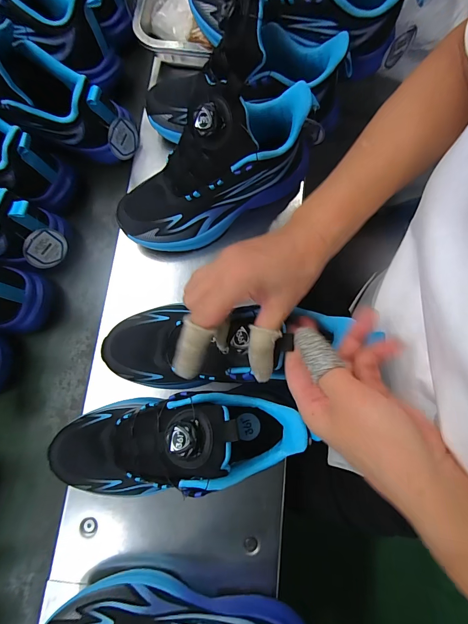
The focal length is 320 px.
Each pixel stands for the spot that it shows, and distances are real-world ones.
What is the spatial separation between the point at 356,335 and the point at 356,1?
0.344 meters

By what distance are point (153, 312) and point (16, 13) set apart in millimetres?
391

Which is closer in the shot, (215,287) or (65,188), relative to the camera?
(215,287)

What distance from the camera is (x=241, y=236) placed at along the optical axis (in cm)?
42.7

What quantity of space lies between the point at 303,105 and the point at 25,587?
0.589 meters

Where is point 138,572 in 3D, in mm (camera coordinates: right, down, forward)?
(-97, 267, 328)

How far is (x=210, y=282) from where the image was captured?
0.767 feet

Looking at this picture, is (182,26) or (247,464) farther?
(182,26)

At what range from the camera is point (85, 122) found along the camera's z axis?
1.223 feet

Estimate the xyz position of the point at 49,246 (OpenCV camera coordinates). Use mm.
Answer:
(-222, -79, 386)

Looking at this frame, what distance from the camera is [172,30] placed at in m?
0.431

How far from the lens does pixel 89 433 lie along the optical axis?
0.309 meters

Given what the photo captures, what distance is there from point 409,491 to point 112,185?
0.475 metres

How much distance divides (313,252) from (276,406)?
0.427 feet

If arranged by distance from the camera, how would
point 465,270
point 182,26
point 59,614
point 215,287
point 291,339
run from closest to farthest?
point 465,270 < point 215,287 < point 291,339 < point 59,614 < point 182,26

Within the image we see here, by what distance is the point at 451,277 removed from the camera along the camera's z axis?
0.570 feet

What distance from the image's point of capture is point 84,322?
41.3 cm

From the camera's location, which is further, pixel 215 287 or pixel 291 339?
pixel 291 339

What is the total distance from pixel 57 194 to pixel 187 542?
0.469 metres

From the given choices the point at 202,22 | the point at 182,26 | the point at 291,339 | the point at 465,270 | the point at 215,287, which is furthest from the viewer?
the point at 182,26

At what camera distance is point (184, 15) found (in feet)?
1.409

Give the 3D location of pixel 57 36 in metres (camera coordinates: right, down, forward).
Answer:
(-0.217, -0.341, 0.394)

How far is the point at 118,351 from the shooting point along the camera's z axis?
0.327 meters
